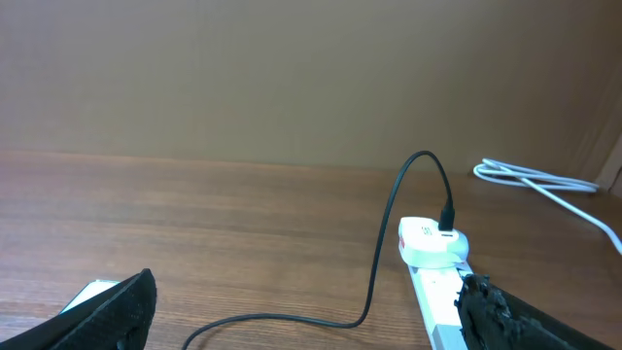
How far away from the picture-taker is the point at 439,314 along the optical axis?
28.9cm

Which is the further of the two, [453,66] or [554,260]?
[453,66]

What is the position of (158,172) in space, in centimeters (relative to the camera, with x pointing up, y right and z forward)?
(0.3, -28.3, 59.8)

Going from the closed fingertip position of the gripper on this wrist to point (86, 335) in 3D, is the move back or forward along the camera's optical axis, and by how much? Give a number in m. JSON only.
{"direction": "back", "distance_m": 0.029}

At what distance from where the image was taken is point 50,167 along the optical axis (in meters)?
0.598

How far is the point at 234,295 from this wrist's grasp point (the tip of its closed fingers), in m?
0.268

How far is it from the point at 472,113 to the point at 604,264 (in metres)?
0.311

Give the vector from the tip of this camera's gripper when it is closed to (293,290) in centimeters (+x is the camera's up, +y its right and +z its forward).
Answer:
(-9.1, -1.6, 24.7)

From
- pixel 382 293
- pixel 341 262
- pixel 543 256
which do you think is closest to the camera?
pixel 382 293

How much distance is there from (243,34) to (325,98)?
184 mm

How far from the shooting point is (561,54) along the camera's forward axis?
547 mm

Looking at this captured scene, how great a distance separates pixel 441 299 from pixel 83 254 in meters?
0.413

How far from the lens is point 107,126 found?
25.05 inches

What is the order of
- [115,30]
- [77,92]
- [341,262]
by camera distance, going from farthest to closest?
[77,92]
[115,30]
[341,262]

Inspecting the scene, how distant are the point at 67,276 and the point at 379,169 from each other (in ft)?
1.723

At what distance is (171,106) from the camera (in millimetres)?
613

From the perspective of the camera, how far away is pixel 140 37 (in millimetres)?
560

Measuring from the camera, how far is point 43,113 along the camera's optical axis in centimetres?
63.0

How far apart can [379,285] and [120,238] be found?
33.4 cm

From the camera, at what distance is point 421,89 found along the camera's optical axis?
0.582 meters

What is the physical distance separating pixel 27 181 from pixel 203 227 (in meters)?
0.365

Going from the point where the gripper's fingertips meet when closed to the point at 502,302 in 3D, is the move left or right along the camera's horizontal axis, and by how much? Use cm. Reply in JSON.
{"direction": "right", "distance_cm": 4.7}

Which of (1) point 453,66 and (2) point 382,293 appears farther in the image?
(1) point 453,66

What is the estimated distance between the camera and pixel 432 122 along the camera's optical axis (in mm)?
607

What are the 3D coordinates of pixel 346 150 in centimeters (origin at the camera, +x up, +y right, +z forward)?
(4.8, 7.8, 63.8)

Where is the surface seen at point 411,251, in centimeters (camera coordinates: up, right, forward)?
(-8.4, 11.3, 34.2)

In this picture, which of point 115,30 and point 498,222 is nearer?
point 498,222
